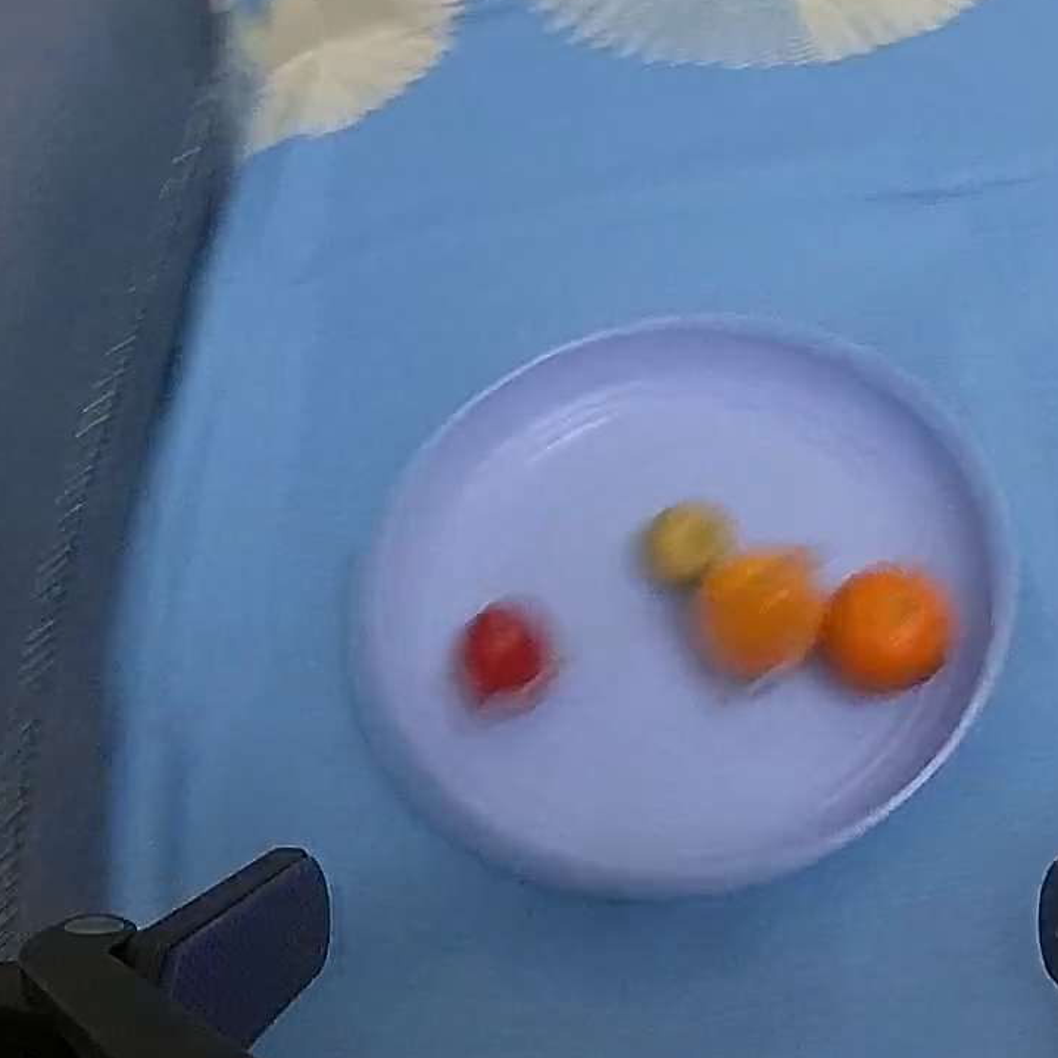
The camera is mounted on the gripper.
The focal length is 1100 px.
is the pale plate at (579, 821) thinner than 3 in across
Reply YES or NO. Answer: NO
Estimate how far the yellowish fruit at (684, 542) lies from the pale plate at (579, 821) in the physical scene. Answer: Looks like 3.5 in.
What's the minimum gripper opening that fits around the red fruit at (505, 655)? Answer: 1.1 in, roughly.
